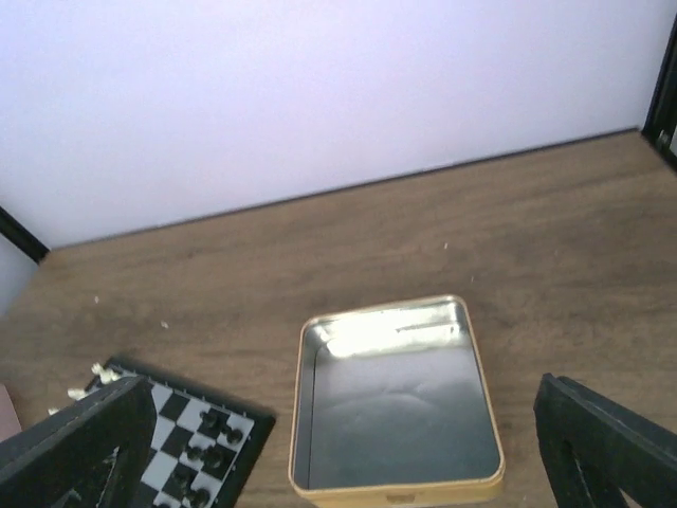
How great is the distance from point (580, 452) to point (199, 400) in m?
0.477

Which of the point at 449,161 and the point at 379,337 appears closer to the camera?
the point at 379,337

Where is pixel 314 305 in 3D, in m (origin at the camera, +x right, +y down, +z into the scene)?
(-0.029, 0.069, 0.557)

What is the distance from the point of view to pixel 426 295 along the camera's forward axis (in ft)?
1.685

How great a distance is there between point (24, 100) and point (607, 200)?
879 millimetres

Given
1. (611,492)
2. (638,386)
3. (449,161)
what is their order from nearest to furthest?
(611,492) → (638,386) → (449,161)

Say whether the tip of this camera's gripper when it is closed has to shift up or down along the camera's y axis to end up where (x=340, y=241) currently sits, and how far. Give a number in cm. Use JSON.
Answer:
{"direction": "up", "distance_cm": 5.3}

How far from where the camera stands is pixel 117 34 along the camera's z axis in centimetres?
57.6

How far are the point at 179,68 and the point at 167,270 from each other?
32.3 cm

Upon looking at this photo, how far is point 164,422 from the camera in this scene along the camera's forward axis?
1.572 ft

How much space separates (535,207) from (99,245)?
0.798 metres

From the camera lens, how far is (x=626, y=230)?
0.492m

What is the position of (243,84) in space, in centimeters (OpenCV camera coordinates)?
(-14.0, -25.6, 62.1)

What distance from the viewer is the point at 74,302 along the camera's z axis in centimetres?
72.0

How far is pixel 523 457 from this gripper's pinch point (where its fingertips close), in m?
0.349

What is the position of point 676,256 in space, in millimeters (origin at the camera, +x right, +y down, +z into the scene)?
(375, 3, 451)

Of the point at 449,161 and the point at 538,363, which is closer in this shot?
the point at 538,363

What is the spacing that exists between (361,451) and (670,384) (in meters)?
0.290

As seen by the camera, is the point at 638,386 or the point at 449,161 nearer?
the point at 638,386

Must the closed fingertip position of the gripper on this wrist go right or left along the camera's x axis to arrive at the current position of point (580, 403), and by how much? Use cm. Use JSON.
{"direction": "right", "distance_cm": 4.5}

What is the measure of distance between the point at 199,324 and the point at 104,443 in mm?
545

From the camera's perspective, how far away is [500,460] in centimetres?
31.9

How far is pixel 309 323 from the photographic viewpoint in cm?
46.6

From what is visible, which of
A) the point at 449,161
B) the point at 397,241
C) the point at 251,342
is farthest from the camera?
the point at 449,161

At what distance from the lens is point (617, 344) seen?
0.406 meters

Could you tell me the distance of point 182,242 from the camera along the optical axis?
29.38 inches

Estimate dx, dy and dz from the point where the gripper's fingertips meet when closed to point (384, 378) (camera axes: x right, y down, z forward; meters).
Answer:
(0.051, 0.103, 0.359)
